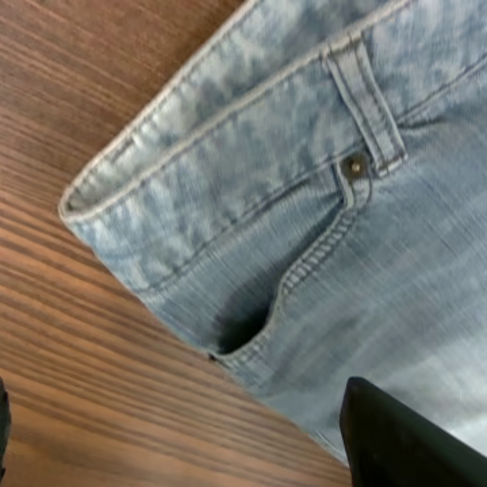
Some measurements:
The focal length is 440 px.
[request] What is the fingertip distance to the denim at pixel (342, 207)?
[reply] 11.0 centimetres.
